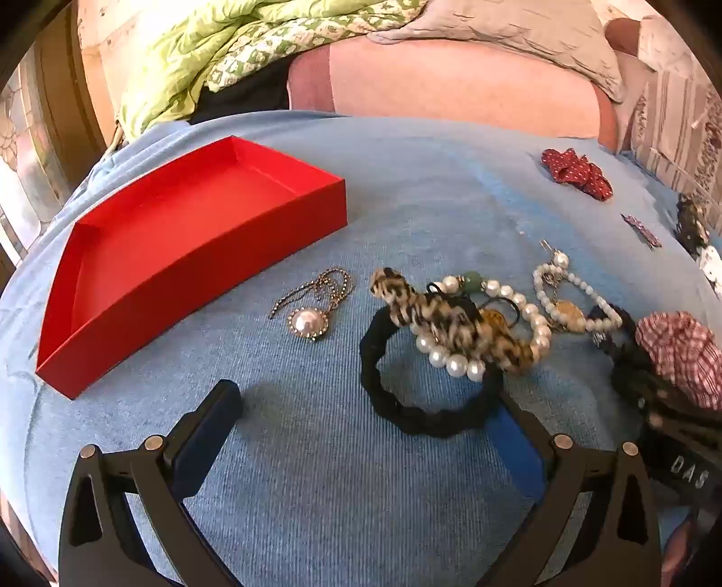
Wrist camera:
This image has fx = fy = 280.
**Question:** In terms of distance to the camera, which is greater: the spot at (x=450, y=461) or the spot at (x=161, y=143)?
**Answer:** The spot at (x=161, y=143).

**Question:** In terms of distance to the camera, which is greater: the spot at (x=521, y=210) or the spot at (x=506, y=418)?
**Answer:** The spot at (x=521, y=210).

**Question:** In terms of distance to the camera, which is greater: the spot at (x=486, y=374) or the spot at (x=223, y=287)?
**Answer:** The spot at (x=223, y=287).

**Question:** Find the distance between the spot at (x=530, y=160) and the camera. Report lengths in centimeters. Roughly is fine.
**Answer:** 28 centimetres.

